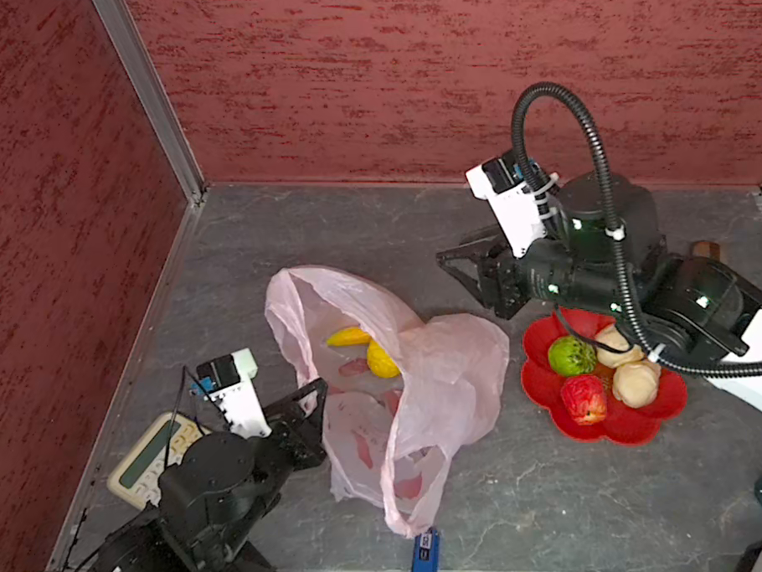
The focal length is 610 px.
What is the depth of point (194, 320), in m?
1.039
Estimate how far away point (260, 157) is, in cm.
122.2
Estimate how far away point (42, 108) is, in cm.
82.2
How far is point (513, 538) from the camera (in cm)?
82.2
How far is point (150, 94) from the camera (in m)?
1.071
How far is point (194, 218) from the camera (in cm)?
122.8
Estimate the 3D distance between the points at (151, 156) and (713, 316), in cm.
103.4
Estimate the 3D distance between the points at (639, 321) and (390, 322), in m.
0.374
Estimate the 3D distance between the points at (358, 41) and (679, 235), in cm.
69.6
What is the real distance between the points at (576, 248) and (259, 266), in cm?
77.6
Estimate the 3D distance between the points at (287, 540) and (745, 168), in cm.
107.7
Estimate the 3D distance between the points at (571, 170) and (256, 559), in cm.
89.1
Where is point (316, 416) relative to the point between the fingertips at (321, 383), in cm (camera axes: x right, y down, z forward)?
0.3, 2.9, -3.7
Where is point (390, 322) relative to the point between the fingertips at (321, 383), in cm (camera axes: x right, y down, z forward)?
7.4, -6.4, 5.0
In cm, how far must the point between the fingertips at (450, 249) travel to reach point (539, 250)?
11.9
